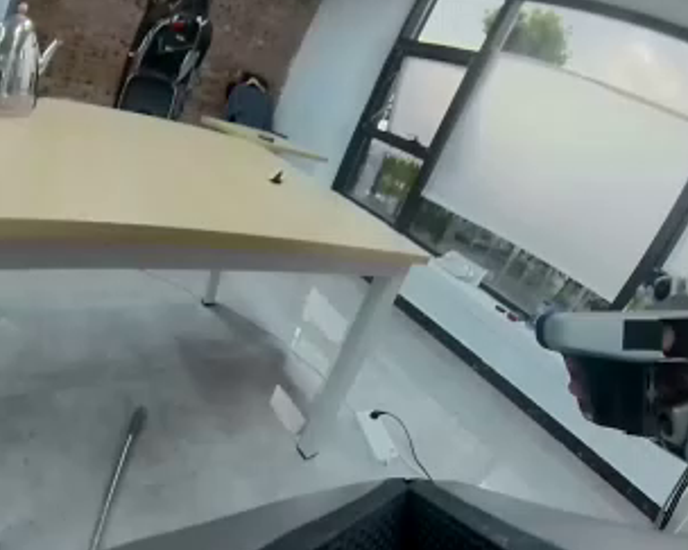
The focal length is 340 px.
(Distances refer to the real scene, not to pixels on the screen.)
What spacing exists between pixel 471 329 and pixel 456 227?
2.640ft

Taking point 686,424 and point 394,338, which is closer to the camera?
point 686,424

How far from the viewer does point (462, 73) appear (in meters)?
2.283

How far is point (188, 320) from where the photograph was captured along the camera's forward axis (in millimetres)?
1365

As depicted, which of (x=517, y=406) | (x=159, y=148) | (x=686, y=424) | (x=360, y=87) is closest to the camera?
(x=686, y=424)

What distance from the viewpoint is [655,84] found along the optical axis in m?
1.409

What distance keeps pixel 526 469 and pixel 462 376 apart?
2.076 ft

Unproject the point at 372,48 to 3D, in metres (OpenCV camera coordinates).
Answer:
(0.187, -1.916, 2.677)

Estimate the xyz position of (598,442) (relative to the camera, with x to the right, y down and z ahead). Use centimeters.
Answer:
(132.4, 85.9, 135.4)

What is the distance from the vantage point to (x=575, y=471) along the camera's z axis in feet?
4.257

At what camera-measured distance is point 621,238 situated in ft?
5.165

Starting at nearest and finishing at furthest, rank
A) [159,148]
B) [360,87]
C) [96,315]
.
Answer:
[159,148]
[96,315]
[360,87]

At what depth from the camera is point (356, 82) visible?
2775 millimetres

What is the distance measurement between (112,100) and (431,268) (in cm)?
279.7

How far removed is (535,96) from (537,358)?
167.9 cm

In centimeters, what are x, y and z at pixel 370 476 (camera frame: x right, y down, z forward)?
(7.0, 65.0, 98.8)

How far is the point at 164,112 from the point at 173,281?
3.717 feet

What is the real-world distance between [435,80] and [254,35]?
5.499 feet

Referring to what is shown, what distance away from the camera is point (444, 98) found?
238.5 centimetres

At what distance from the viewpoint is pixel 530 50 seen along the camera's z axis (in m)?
1.931

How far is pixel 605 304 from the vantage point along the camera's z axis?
1.628 metres

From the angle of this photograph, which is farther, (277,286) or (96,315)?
(277,286)

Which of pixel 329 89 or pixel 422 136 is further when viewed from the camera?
pixel 329 89
